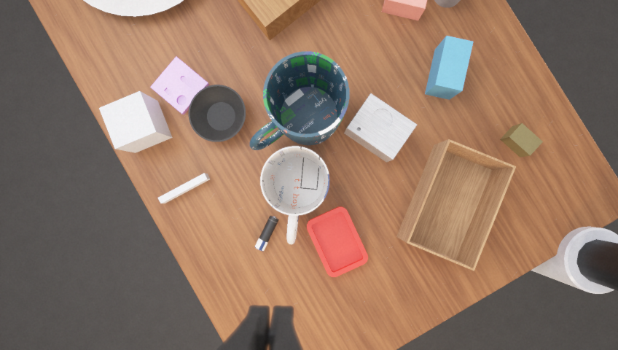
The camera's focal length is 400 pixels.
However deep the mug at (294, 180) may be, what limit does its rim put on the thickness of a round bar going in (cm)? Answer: 7.9
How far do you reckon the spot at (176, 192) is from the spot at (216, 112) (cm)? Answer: 12.7
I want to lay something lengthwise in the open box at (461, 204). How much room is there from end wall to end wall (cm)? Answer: 13.7
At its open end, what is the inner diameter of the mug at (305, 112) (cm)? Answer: 9.0
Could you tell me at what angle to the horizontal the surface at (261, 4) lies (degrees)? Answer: 0
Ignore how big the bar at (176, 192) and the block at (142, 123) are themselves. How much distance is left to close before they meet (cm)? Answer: 7.1
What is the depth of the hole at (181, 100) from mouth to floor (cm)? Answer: 0.5
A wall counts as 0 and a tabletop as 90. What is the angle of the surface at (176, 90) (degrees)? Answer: 90
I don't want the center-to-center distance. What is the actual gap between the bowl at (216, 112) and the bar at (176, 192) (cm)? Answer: 4.6
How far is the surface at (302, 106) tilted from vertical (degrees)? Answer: 90
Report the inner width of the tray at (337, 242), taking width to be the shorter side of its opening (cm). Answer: 4.8
